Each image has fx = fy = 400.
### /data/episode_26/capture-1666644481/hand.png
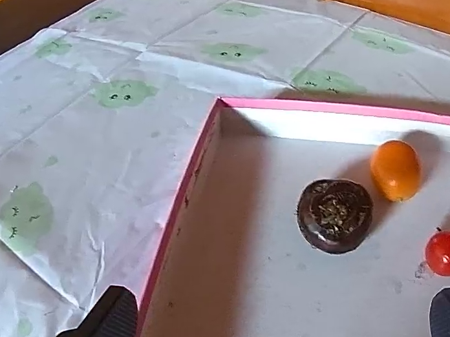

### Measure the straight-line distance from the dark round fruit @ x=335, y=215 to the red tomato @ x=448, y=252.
6.5 cm

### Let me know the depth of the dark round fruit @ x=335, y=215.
21.0 cm

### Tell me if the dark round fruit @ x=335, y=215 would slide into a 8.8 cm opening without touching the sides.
yes

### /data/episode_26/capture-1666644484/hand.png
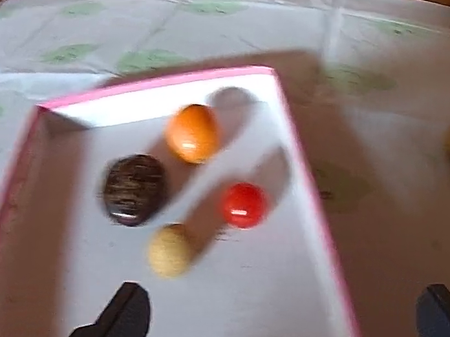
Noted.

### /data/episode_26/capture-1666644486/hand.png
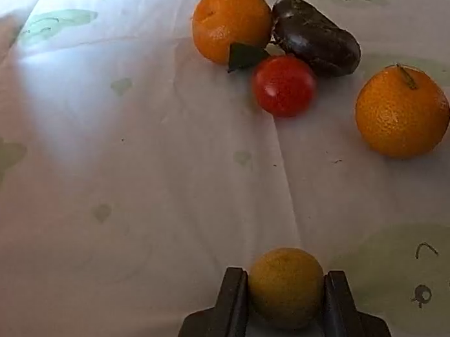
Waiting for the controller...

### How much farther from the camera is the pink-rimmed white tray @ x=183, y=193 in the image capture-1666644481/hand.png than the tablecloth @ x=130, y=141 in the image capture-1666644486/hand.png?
5.8 cm

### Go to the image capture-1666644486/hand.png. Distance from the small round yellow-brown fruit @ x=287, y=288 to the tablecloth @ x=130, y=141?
9.6 cm

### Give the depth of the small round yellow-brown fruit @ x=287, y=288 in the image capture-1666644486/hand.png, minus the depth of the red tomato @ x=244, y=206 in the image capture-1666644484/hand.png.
-10.3 cm

